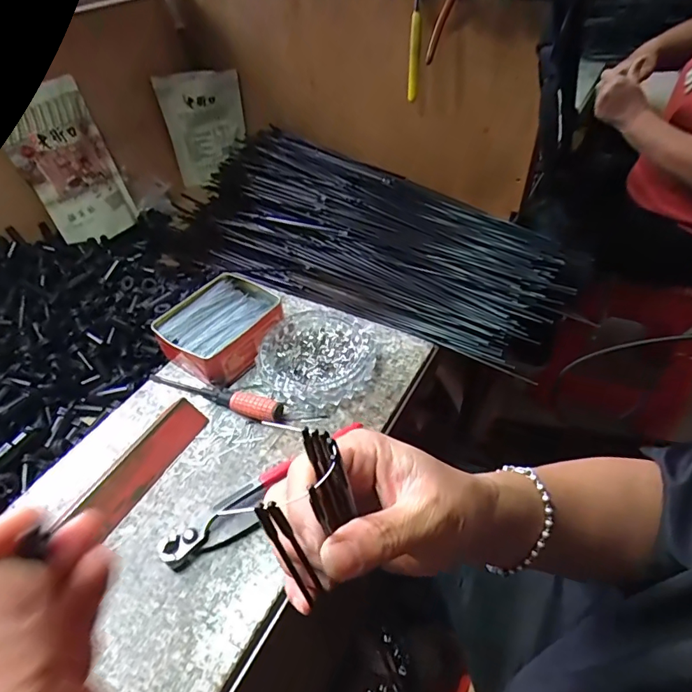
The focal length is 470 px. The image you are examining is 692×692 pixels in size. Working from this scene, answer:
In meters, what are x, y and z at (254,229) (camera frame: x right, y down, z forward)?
(-0.141, -0.180, 0.721)

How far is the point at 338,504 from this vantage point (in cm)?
19.4

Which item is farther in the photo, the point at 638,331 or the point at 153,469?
the point at 638,331

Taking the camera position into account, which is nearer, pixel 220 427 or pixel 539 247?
pixel 220 427

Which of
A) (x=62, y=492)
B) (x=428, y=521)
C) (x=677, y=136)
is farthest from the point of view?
(x=677, y=136)

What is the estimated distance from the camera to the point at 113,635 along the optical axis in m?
0.35

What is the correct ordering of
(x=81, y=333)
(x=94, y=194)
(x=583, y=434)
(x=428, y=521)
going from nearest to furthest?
(x=428, y=521) < (x=81, y=333) < (x=94, y=194) < (x=583, y=434)

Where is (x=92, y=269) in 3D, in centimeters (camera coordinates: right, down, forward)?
(-33.5, -10.1, 62.1)

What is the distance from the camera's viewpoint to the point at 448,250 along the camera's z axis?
63.3 cm

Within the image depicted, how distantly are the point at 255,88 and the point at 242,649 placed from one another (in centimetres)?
82.9

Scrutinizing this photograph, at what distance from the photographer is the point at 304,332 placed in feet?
1.79

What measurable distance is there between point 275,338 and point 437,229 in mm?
295

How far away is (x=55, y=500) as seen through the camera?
432 mm

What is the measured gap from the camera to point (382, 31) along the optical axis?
0.65 m

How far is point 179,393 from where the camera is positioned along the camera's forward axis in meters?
0.51

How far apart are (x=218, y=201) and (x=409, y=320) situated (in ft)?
1.35

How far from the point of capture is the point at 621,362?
1282 millimetres

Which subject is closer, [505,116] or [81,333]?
[81,333]

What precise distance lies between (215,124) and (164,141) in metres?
0.10

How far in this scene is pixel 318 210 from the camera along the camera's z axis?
716mm

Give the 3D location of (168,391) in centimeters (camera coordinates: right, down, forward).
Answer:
(-19.5, 5.0, 51.6)

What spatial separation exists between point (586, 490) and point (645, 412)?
1.35m

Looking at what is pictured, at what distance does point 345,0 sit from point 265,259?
368 millimetres
